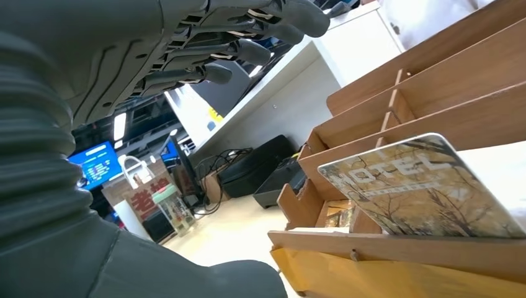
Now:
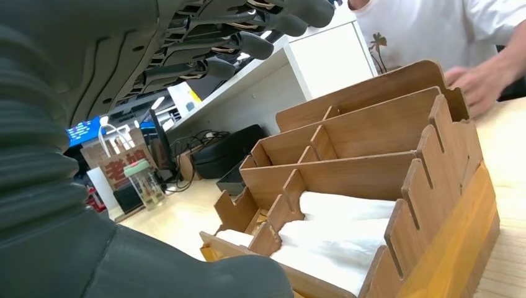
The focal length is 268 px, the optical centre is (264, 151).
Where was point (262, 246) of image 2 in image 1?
[365, 229]
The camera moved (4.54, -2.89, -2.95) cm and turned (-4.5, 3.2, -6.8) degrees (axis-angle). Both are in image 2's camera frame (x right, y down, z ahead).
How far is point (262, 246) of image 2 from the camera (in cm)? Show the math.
Same point in image 1: (365, 229)
Lens distortion: small
Without the rotation = (365, 229) rotated by (4.5, -3.2, 6.8) degrees = (338, 216)
Shift in x = 338 − 262 = 76 px
Pixels from centre = 338 − 264 = 74 px
Depth = (focal length × move right − pixels from centre × move ahead) ÷ shift = (268 × 4.54 − 74 × (-2.95)) ÷ 76 = (1216.72 − (-218.3)) ÷ 76 = 1435.02 ÷ 76 = 18.9 cm
